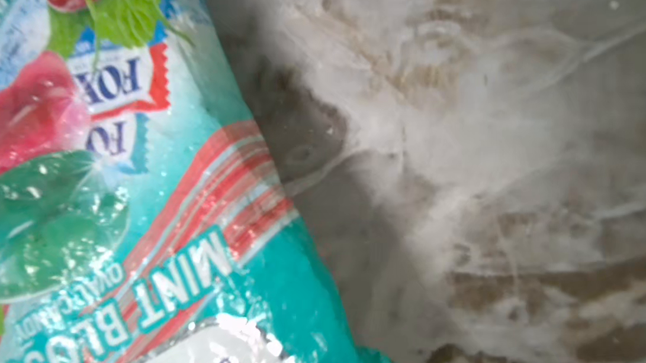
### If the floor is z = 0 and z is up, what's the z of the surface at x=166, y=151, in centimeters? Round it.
3 cm

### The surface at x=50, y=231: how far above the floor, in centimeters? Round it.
4 cm

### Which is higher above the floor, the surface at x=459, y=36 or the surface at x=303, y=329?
the surface at x=303, y=329

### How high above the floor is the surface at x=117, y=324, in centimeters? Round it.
4 cm

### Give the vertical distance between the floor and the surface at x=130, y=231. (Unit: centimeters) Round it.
3 cm

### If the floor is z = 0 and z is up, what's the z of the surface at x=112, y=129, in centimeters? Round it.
3 cm

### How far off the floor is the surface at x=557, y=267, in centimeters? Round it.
0 cm

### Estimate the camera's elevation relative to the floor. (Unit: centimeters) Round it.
11 cm

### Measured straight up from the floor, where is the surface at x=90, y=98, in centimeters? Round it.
3 cm

